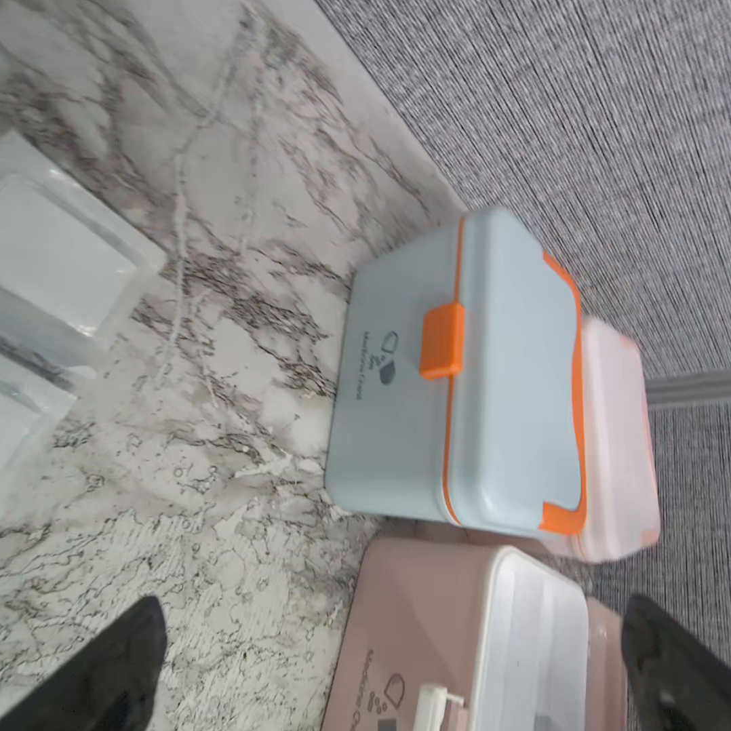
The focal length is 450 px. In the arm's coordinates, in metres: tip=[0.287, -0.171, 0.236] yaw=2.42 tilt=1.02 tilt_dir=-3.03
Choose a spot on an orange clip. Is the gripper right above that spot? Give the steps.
Orange clip: at (444, 339)
Spot straight below the gripper: (75, 525)
Gap right in the image ≈ 0.165 m
Gap up in the image ≈ 0.105 m
Image right, in the arm's axes = (cos(yaw), sin(yaw)) = (cos(2.42), sin(2.42)) = (-0.751, 0.661)
Image up, in the arm's axes = (-sin(yaw), cos(yaw)) = (-0.661, -0.751)
Move = gap right × image right + gap up × image up = 0.165 × (-0.751, 0.661) + 0.105 × (-0.661, -0.751) = (-0.193, 0.030) m
Goal = tip + move = (0.287, -0.171) + (-0.193, 0.030) = (0.094, -0.141) m
Length of the move = √((-0.193)² + 0.030²) = 0.195 m
Lined up (within 0.02 m)? 0.195 ≥ 0.02, so no
